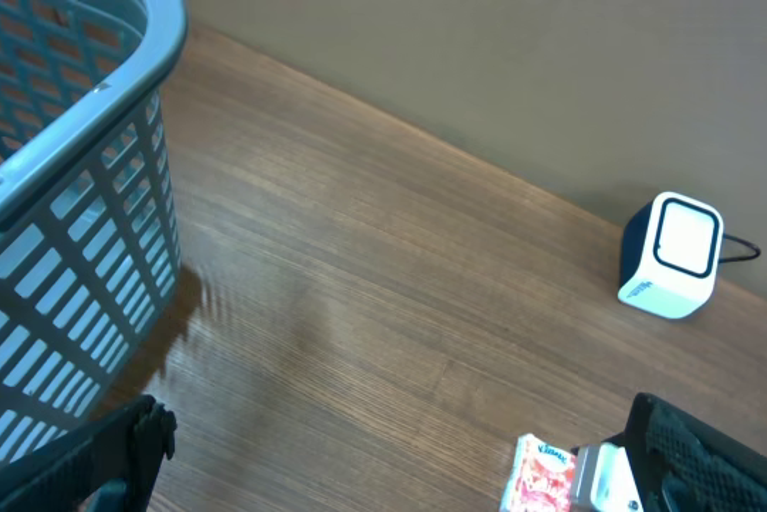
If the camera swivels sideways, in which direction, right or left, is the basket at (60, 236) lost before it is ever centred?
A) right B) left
A)

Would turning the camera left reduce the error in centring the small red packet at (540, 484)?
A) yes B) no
B)

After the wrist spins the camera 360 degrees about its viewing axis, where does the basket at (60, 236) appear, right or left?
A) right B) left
B)

